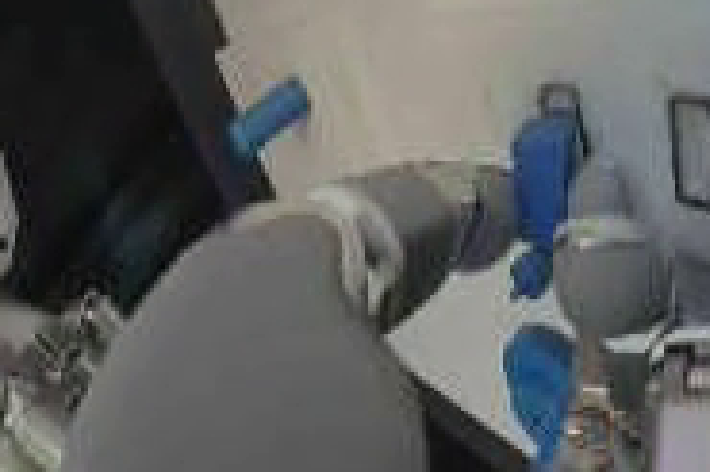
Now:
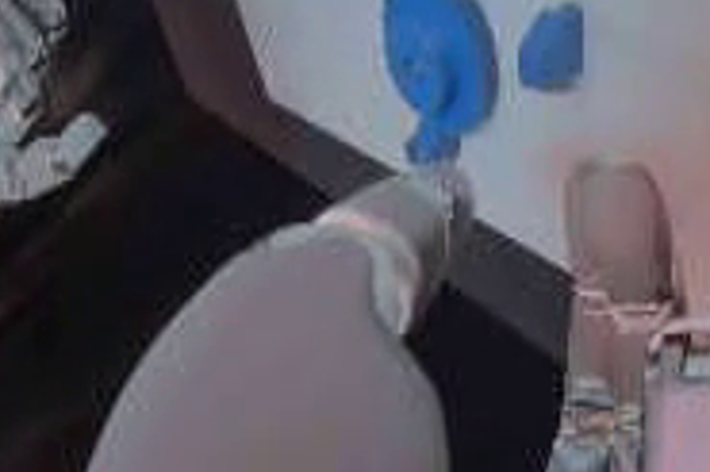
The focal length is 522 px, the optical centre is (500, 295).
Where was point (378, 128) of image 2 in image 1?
[489, 410]
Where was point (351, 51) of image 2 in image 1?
[459, 350]
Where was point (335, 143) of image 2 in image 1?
[439, 398]
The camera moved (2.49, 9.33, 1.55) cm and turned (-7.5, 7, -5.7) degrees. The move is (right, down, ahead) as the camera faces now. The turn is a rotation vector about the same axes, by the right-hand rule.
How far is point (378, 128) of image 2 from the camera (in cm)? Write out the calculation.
In image 1: (489, 410)
Lens distortion: too large to triangulate
Depth by eye ≈ 30.7 cm
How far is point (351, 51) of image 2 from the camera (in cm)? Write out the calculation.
In image 1: (459, 350)
Lens distortion: too large to triangulate
Depth by eye ≈ 27.9 cm
